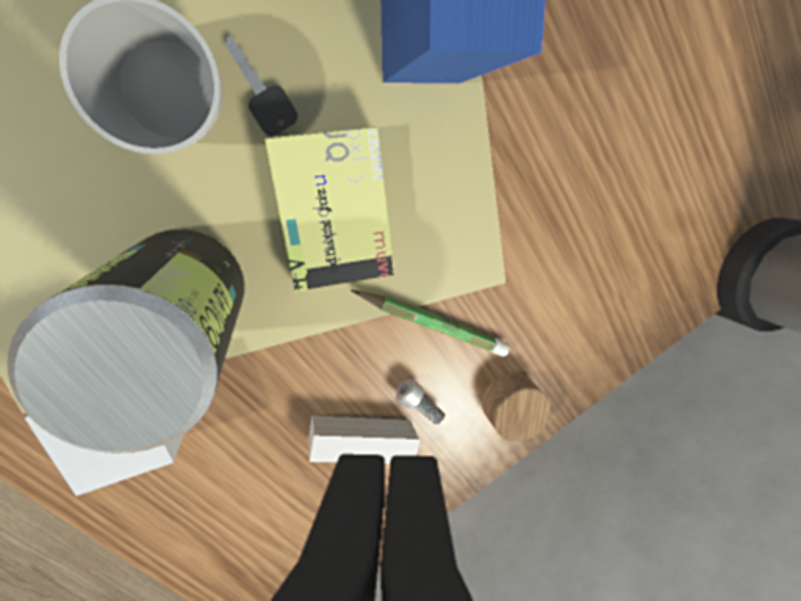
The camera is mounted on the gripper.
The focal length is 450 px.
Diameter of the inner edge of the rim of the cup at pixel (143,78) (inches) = 2
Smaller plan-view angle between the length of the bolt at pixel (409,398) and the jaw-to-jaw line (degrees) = 46
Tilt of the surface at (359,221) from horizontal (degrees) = 0
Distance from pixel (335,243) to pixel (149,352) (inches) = 5
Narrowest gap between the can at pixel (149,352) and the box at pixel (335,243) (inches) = 1
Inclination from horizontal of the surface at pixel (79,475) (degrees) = 0
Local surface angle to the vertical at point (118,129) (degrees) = 6
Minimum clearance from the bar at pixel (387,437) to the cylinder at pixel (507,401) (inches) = 2
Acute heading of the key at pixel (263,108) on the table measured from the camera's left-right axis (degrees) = 61
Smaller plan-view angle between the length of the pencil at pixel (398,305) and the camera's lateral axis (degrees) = 26
